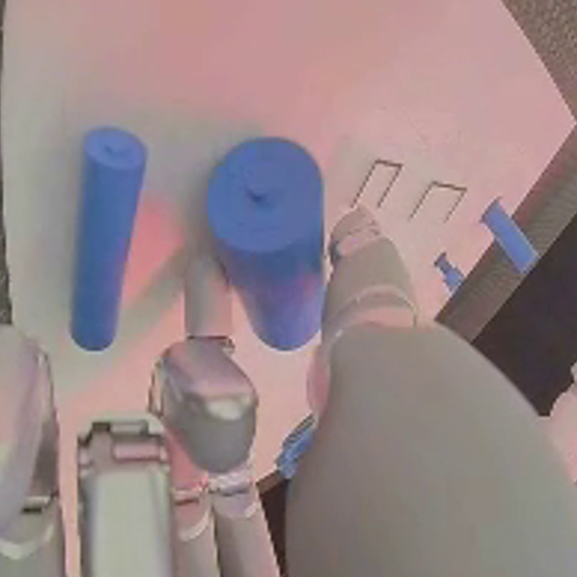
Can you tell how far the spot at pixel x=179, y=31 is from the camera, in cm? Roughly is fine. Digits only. 8
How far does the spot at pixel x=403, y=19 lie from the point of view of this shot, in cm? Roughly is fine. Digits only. 12
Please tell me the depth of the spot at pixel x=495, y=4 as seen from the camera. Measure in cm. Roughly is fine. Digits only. 14
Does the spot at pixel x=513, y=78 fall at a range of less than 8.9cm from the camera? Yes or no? no
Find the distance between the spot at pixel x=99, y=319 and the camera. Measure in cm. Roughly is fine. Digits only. 10
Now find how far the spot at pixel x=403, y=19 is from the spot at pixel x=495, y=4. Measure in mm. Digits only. 54
